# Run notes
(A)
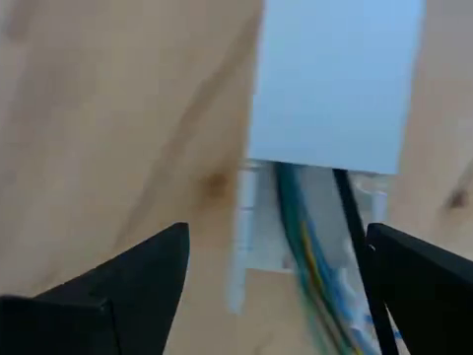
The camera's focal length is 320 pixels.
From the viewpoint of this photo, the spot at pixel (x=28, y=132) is 16.2 cm away.
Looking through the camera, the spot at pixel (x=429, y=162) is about 15.0 cm away.
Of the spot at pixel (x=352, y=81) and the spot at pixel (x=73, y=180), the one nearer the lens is the spot at pixel (x=352, y=81).
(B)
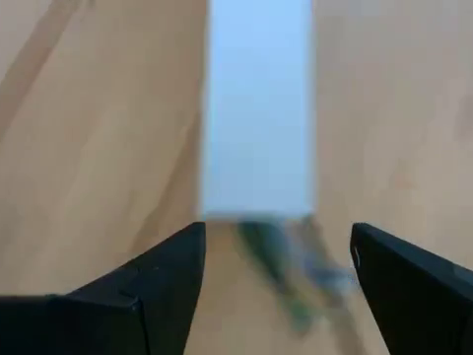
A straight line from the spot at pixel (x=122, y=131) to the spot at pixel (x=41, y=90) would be 5.2 cm long.
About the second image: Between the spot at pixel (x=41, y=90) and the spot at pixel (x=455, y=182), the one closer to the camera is the spot at pixel (x=41, y=90).
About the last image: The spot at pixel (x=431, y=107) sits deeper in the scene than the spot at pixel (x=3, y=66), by 4.0 cm.
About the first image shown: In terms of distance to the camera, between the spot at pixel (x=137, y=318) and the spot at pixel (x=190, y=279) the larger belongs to the spot at pixel (x=190, y=279).
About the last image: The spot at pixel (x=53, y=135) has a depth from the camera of 18.0 cm.
